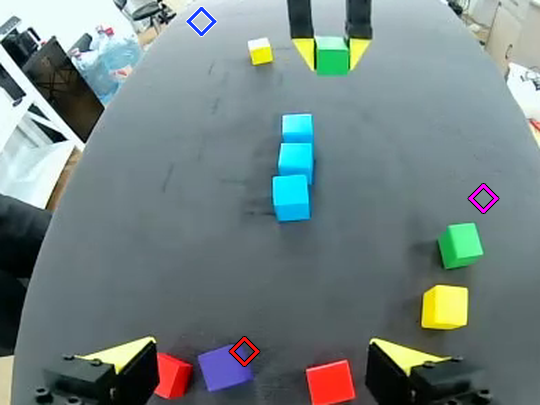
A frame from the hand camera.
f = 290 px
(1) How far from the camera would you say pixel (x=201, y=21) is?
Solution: The depth is 55.6 centimetres.
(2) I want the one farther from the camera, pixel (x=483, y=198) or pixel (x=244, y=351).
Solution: Farther: pixel (x=483, y=198)
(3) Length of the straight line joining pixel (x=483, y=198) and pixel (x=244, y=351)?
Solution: I get 28.7 centimetres.
